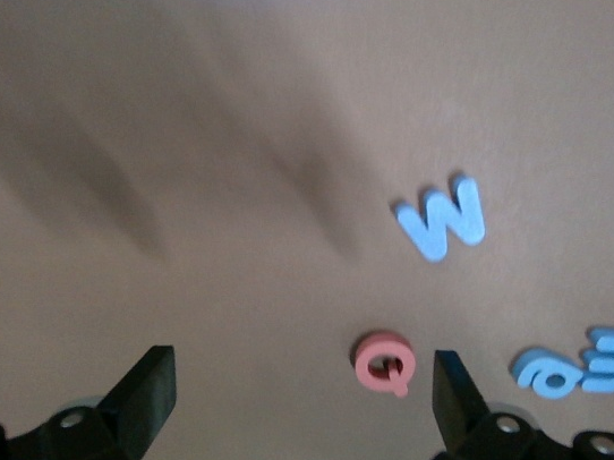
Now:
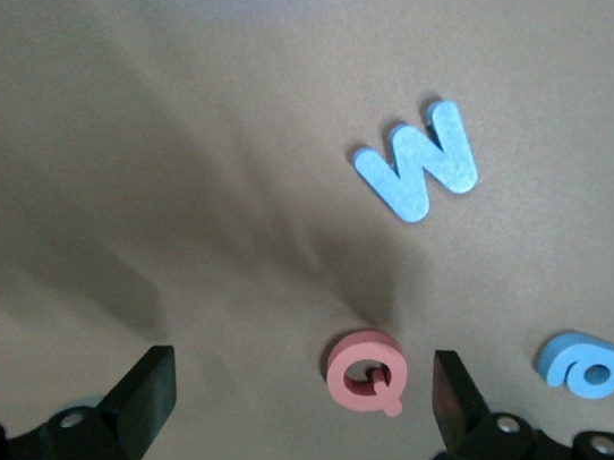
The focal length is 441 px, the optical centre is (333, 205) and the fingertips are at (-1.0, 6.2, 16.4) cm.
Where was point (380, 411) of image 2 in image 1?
[391, 392]
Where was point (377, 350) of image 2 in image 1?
[395, 348]
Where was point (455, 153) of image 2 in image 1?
[471, 215]
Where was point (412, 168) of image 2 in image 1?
[438, 223]
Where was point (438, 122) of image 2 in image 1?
[461, 194]
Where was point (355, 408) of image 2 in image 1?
[373, 388]
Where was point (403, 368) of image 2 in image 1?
[412, 362]
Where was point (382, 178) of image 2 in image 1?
[415, 228]
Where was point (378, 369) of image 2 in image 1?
[393, 361]
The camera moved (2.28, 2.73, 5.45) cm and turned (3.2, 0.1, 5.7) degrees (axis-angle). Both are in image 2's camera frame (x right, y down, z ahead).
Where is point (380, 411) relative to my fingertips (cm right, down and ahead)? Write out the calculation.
Same point in image 1: (391, 392)
Lens distortion: small
Without the rotation = (391, 392) rotated by (-3.2, -0.1, -5.7) degrees = (412, 415)
Shift in x = 412 - 380 = 32 px
Pixels from centre = 412 - 333 = 79 px
Depth = (focal length · move right - pixels from centre · move ahead) / shift = (441 · 2.28 - 79 · 5.45) / 32 = (1005.48 - 430.55) / 32 = 574.93 / 32 = 18.0 cm
Right of the camera = (x - centre x) · depth / focal length = (380 - 333) · 18.0 / 441 = 1.9 cm
Down from the camera = (y - centre y) · depth / focal length = (411 - 205) · 18.0 / 441 = 8.4 cm
Offset = (right, down, depth) - fingertips = (1.9, 8.4, 18.0) - (-1.0, 6.2, 16.4) = (2.9, 2.2, 1.6) cm
Is that point where the fingertips would close? no
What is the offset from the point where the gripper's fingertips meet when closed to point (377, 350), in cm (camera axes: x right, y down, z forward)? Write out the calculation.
Same point in image 1: (395, 348)
Lens distortion: small
Without the rotation = (395, 348) rotated by (-3.2, -0.1, -5.7) degrees = (411, 369)
Shift in x = 411 - 377 = 34 px
Pixels from centre = 411 - 333 = 78 px
Depth = (focal length · move right - pixels from centre · move ahead) / shift = (441 · 2.28 - 78 · 5.45) / 34 = (1005.48 - 425.1) / 34 = 580.38 / 34 = 17.1 cm
Right of the camera = (x - centre x) · depth / focal length = (377 - 333) · 17.1 / 441 = 1.7 cm
Down from the camera = (y - centre y) · depth / focal length = (350 - 205) · 17.1 / 441 = 5.6 cm
Offset = (right, down, depth) - fingertips = (1.7, 5.6, 17.1) - (-1.0, 6.2, 16.4) = (2.7, -0.6, 0.7) cm
Is that point where the fingertips would close? maybe
